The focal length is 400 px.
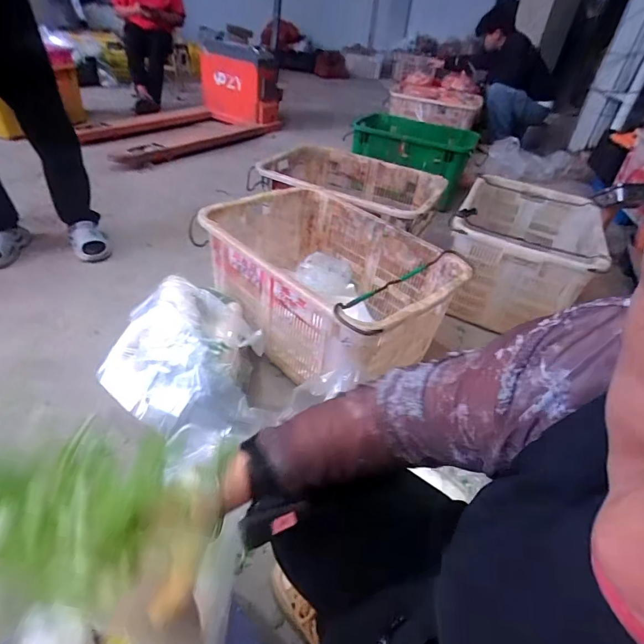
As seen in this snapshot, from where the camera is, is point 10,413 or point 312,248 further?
point 312,248

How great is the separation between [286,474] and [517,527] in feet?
0.709

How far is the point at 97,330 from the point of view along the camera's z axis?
119.8cm

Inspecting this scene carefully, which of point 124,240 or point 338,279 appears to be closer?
point 338,279

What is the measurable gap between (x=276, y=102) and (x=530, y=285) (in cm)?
197.8

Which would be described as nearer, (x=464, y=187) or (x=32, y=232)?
(x=32, y=232)

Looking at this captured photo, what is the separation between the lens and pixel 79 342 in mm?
1151

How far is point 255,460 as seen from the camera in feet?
1.308

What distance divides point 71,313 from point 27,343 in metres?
0.156

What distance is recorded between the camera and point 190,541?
35.1 cm

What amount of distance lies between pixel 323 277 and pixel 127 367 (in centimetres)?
66.5

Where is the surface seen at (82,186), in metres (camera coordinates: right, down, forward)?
(-0.850, -0.479, 1.421)

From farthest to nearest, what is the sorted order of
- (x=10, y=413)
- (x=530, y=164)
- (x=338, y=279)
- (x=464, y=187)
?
(x=530, y=164)
(x=464, y=187)
(x=338, y=279)
(x=10, y=413)

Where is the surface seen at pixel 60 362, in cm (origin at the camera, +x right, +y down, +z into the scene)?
(-70.3, 10.9, 107.5)

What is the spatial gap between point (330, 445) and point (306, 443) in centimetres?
2.5

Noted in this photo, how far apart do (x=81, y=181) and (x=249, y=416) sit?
109.7 cm

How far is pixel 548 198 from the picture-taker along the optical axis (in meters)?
1.546

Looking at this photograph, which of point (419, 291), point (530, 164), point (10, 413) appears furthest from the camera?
point (530, 164)

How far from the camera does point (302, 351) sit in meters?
1.043

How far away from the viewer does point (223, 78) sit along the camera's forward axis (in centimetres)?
230.8

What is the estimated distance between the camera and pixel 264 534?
1.292 feet

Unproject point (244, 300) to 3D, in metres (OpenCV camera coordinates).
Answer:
(-0.217, -0.061, 1.126)

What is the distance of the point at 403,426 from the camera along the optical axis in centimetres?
40.1
